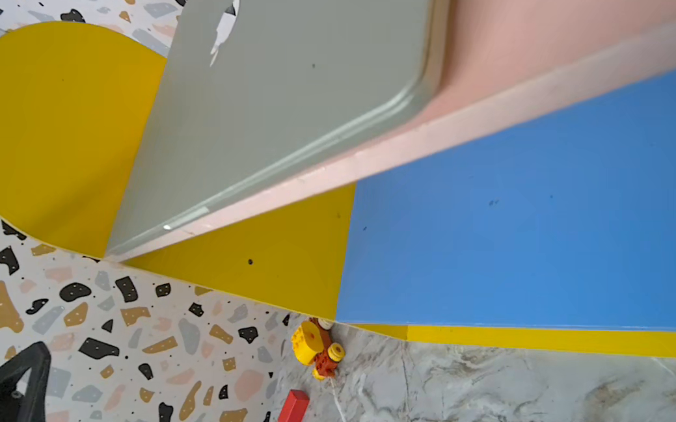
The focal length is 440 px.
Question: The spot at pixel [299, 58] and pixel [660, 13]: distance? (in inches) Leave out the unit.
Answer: 4.2

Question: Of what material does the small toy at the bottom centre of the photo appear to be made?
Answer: The small toy appears to be made of plastic.

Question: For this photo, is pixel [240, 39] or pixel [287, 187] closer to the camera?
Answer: pixel [287, 187]

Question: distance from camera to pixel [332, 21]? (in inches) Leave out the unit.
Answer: 5.5

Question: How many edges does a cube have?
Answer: Twelve edges

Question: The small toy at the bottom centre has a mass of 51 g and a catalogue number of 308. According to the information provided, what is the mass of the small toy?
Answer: 51 g

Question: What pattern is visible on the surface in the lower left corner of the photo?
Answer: The surface has a terrazzo-like pattern of irregular, multicoloured chips on a pale background.

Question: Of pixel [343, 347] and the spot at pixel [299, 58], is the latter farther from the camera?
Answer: no

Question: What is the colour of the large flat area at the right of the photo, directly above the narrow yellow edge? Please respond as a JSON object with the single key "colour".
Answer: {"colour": "blue"}

